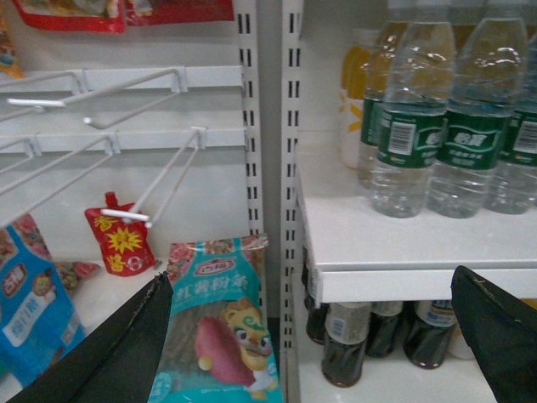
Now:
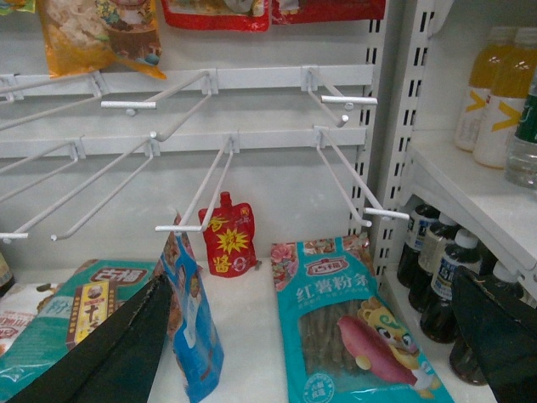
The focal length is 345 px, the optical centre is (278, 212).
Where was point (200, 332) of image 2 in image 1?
[42, 330]
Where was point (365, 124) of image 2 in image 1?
[251, 125]
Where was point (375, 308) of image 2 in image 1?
[242, 309]
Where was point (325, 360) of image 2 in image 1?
[175, 360]
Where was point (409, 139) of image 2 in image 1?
[296, 140]
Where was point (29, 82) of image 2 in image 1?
out of view
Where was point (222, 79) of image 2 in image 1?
[90, 80]
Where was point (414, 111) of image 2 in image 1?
[297, 112]
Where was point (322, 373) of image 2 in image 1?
[165, 373]
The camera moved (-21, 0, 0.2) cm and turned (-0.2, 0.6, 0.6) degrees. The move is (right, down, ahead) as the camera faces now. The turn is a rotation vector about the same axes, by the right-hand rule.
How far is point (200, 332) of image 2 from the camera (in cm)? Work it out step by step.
Match in image 1: (42, 330)
Lens distortion: small
Without the rotation = (42, 330) rotated by (0.2, -0.6, -0.6) degrees = (38, 332)
Disparity in x = 38 − 200 = -162 px
Pixels from centre = 38 − 278 = -240 px
Depth = (focal length × move right − pixels from centre × move ahead) ÷ disparity = (345 × (-21) − (-240) × 0.2) ÷ (-162) = (-7245 − (-48)) ÷ (-162) = -7197 ÷ (-162) = 44.4 cm
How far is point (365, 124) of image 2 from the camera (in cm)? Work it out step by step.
Match in image 1: (251, 125)
Lens distortion: small
Without the rotation = (251, 125) rotated by (0.2, -0.6, -0.6) degrees = (246, 124)
Disparity in x = 246 − 365 = -119 px
Pixels from centre = 246 − 278 = -32 px
Depth = (focal length × move right − pixels from centre × move ahead) ÷ disparity = (345 × (-21) − (-32) × 0.2) ÷ (-119) = (-7245 − (-6.4)) ÷ (-119) = -7238.6 ÷ (-119) = 60.8 cm
